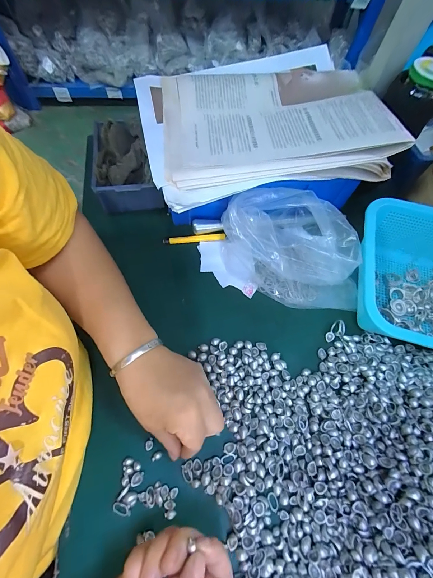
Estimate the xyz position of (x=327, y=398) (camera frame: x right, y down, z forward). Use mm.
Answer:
(126, 125, 301)

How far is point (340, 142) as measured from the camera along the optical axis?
0.981 ft

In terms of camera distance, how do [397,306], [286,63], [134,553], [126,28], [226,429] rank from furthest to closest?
[126,28]
[286,63]
[397,306]
[226,429]
[134,553]

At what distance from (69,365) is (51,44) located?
8.660 feet

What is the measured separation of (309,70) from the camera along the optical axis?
0.377 m

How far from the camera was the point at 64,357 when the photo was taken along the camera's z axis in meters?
0.204

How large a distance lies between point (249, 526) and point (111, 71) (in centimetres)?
226.1

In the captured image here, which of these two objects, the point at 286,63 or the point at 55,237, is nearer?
the point at 55,237

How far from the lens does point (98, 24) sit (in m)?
1.771

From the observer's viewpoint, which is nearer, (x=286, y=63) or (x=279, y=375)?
(x=279, y=375)

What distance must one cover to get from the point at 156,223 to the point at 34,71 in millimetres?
2188

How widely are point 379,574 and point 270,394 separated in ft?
0.536

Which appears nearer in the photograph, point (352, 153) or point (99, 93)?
point (352, 153)

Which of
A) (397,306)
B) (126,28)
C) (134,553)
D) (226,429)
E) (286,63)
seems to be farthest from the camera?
(126,28)

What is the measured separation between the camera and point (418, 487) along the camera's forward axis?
254 millimetres

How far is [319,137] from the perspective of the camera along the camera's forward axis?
0.312 m

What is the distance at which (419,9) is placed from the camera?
0.290 m

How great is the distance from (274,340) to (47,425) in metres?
0.243

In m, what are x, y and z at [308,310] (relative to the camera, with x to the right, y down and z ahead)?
(0.124, 0.029, 0.357)

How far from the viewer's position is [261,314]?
348 mm

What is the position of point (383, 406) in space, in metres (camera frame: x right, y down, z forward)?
(0.184, 0.129, 0.291)

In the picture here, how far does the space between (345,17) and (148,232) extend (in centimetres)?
172.6

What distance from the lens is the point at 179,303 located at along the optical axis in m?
0.349
